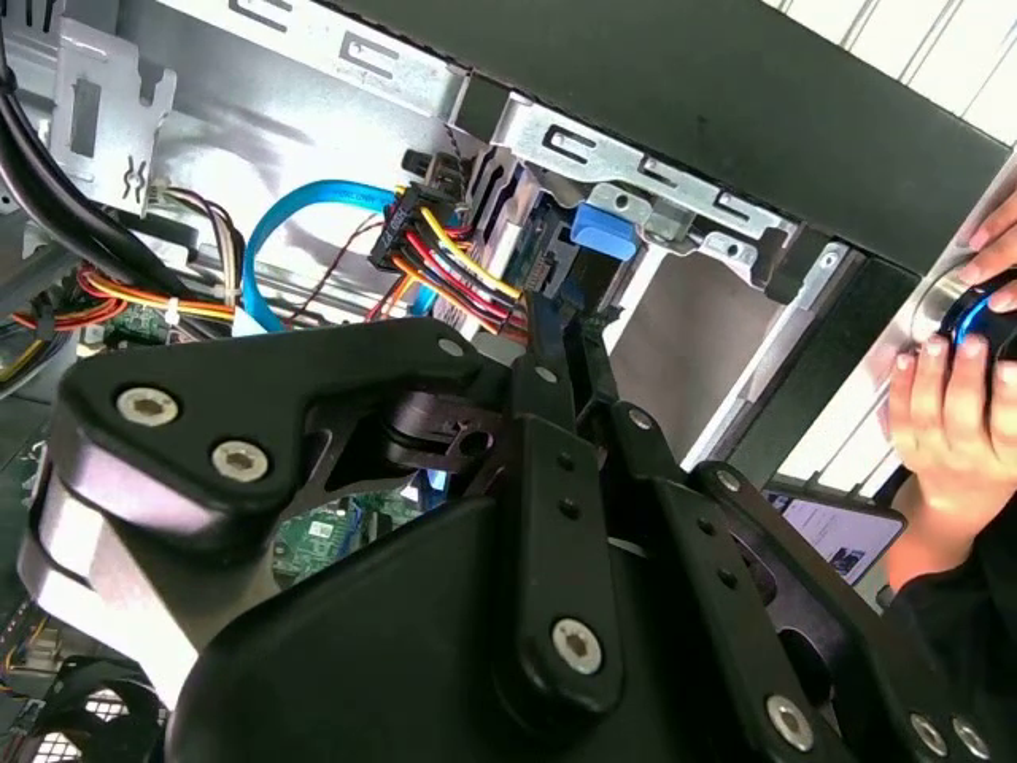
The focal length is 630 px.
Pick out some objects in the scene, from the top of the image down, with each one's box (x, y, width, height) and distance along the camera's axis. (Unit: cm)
- black cable bundle: [0, 22, 227, 317], 17.0 cm
- blue flat cable: [242, 180, 154, 152], 19.4 cm
- black power connector: [369, 183, 89, 89], 16.0 cm
- blue flat cable: [410, 286, 29, 30], 26.0 cm
- green circuit board: [105, 305, 63, 40], 30.9 cm
- black tablet: [763, 486, 143, 99], 46.9 cm
- green circuit board: [273, 502, 80, 81], 39.5 cm

